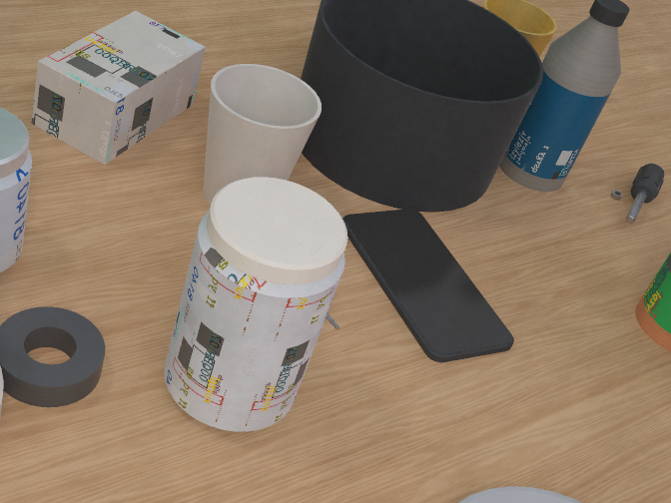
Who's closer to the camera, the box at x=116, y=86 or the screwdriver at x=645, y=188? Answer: The box
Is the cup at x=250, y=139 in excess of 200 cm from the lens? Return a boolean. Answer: False
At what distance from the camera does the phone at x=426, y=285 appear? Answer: About 79.6 cm
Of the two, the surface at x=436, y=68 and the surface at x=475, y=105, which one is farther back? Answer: The surface at x=436, y=68
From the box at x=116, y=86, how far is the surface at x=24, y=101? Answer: About 10.6 cm
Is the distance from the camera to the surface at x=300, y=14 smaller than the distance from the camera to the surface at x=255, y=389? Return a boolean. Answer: False
